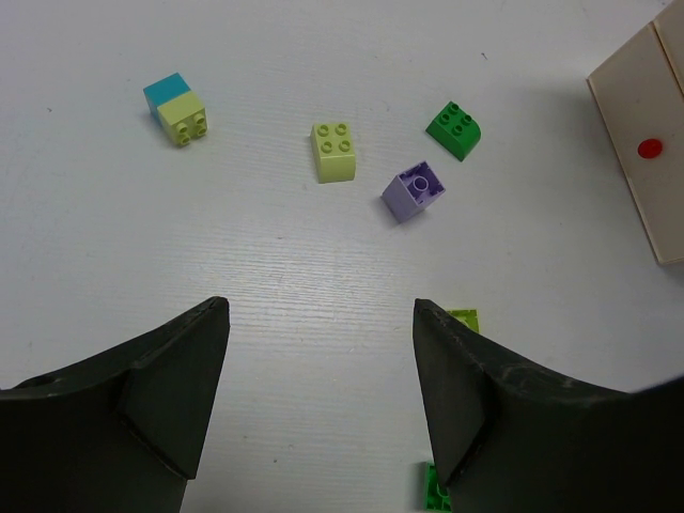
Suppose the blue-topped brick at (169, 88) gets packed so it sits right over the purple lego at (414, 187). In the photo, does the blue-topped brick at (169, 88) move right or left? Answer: right
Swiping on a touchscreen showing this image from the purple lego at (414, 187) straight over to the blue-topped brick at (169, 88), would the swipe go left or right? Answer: left
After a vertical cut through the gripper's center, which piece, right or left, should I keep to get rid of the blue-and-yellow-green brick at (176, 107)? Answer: right
